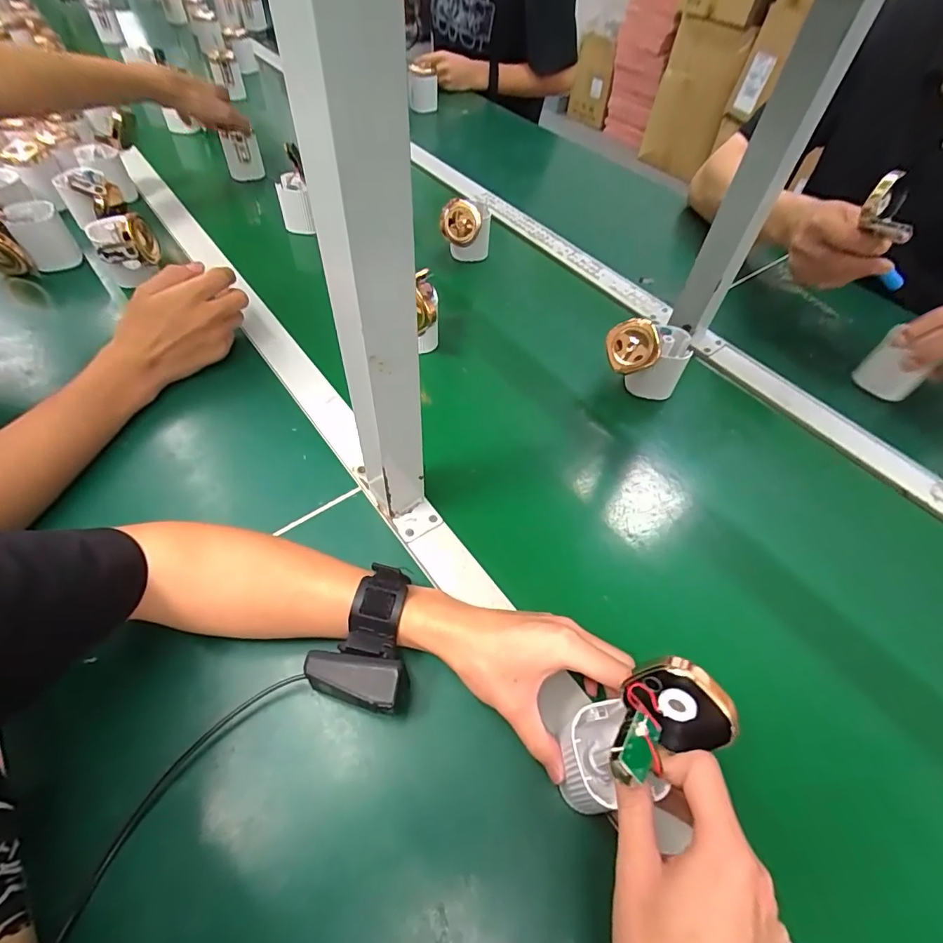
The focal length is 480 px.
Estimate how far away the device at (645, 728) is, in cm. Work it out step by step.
Edges: (564, 800), (714, 679)
Real span ≈ 11.4 cm
Span in the image = √((714 - 564)² + (800 - 679)²) = 193 px
Distance from the camera = focal length × real span / span in the image = 480 × 11.4 / 193 = 28.4 cm
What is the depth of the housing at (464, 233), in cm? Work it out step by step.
Edges: (464, 198), (464, 262)
Real span ≈ 9.1 cm
Span in the image = 262 - 198 = 64 px
Distance from the camera = focal length × real span / span in the image = 480 × 9.1 / 64 = 68.2 cm
